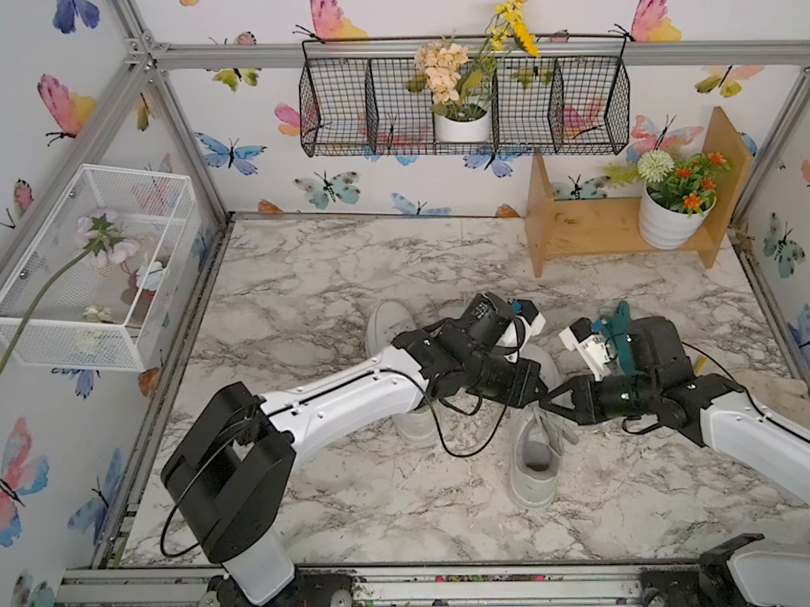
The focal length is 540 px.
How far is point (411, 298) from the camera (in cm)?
109.1
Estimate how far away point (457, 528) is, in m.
0.822
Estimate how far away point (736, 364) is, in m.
1.001
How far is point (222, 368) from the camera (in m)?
0.994
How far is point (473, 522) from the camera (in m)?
0.827
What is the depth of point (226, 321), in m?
1.059
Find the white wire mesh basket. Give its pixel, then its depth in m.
(120, 279), 0.744 m
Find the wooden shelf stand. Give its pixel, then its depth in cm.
(579, 227), 111.5 cm
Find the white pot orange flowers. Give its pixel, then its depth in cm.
(675, 197), 102.3 cm
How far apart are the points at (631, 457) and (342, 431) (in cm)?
56.2
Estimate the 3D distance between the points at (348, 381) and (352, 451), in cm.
41.3
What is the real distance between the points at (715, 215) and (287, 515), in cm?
90.5
